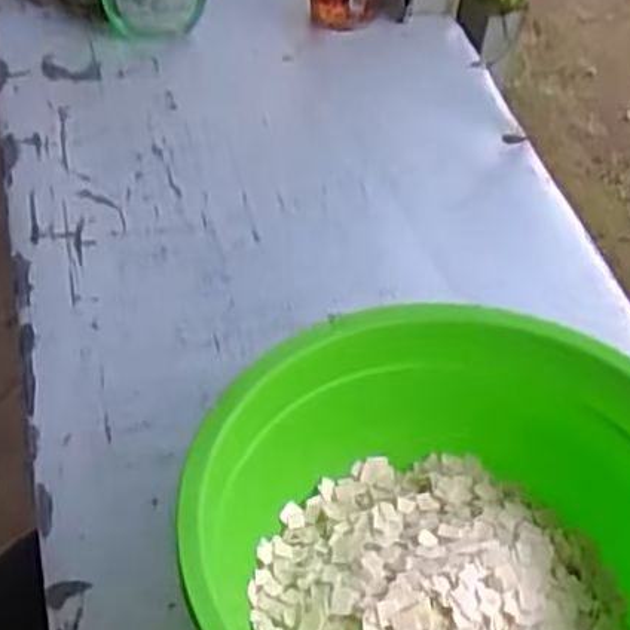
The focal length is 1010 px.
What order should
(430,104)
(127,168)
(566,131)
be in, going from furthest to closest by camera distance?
(566,131) → (430,104) → (127,168)

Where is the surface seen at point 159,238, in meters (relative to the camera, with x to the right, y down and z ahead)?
(-0.114, -0.055, 0.745)

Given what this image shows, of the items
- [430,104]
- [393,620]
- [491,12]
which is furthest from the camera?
[491,12]

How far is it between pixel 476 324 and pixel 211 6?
1.723 feet

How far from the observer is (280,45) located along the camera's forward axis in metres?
0.927

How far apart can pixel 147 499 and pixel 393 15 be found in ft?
1.872

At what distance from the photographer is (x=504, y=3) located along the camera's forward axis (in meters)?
1.007

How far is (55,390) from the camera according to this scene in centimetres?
62.7

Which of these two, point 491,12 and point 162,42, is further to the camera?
point 491,12

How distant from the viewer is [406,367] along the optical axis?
558mm

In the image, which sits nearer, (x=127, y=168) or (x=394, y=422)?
(x=394, y=422)

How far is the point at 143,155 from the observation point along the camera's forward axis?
80.8 centimetres

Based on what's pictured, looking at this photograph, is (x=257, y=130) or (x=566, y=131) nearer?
(x=257, y=130)

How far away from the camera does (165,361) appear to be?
2.128 ft

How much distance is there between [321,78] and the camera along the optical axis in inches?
35.82

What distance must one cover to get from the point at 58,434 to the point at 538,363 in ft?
0.929

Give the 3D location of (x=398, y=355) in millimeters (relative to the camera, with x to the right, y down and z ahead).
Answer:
(45, 23, 552)

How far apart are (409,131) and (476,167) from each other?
0.064 meters

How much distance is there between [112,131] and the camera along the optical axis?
0.833 metres

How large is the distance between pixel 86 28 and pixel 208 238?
1.032 ft

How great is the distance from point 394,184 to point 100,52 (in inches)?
12.17

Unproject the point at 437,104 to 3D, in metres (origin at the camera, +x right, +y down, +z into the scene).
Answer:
(0.100, -0.172, 0.873)

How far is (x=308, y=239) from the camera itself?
749 mm
